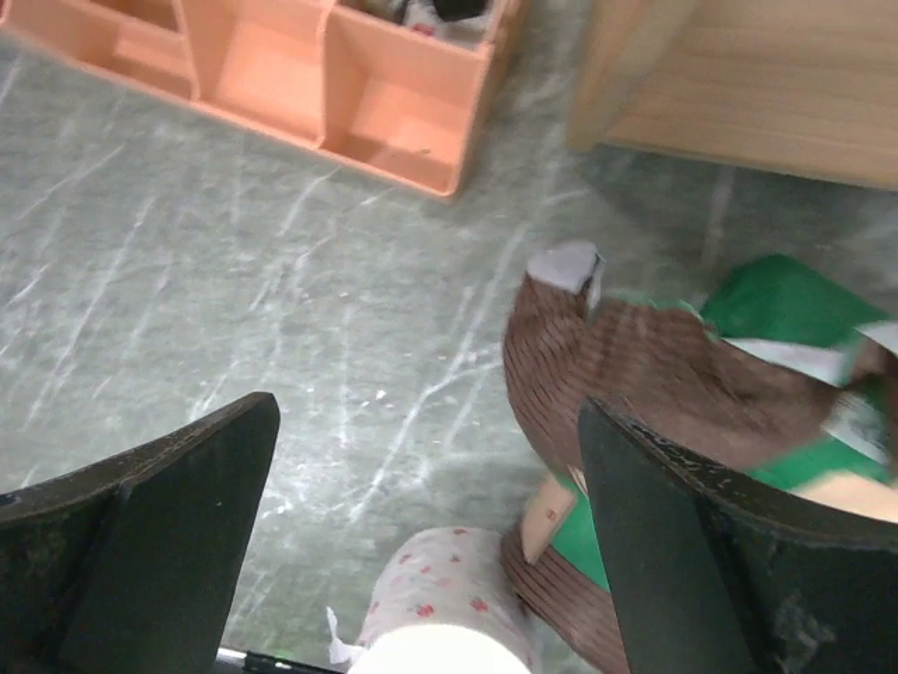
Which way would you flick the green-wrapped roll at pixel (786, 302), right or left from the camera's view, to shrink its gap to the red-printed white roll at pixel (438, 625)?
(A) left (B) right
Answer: A
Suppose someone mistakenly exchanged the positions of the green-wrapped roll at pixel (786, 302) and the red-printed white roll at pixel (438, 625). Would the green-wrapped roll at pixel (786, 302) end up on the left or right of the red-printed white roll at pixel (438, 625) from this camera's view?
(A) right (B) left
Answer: B
